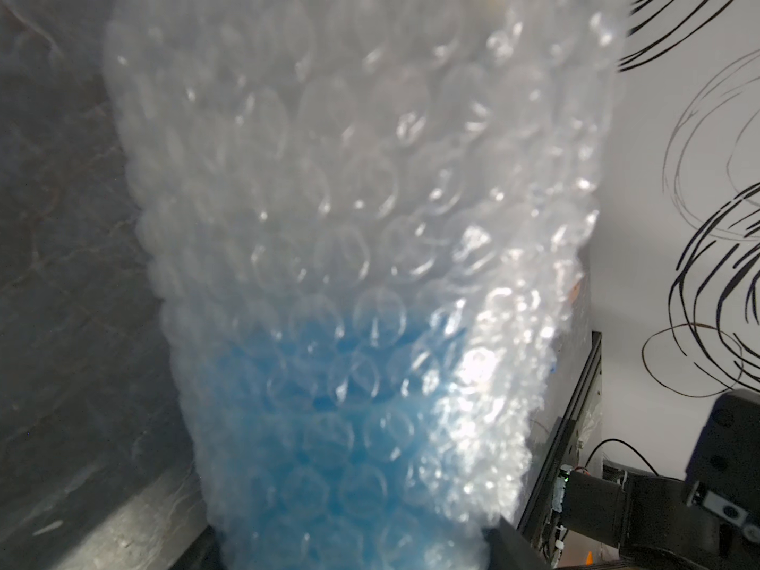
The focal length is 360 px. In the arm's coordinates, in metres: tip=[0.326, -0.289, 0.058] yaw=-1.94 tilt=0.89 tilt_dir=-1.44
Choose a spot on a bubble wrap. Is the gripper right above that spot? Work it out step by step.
Bubble wrap: pixel (364, 147)
Spot straight below the gripper: (355, 522)
Gap right in the image ~ -0.026 m, after correcting for the viewing angle (in raw pixels, the point is right of the landing spot)
Gap up in the image ~ 0.078 m
Image right, in the arm's axes = (cos(yaw), sin(yaw)) = (cos(-1.94), sin(-1.94)) = (-0.361, -0.933)
Image up, in the arm's axes = (-sin(yaw), cos(yaw)) = (0.933, -0.361)
Move = gap right * image right + gap up * image up = -0.026 * (-0.361, -0.933) + 0.078 * (0.933, -0.361) = (0.082, -0.004) m
Goal = tip + move = (0.326, -0.289) + (0.082, -0.004) = (0.408, -0.293) m
Length of the move = sqrt(0.082**2 + (-0.004)**2) = 0.082 m
Lined up (within 0.02 m)? 0.082 >= 0.02, so no
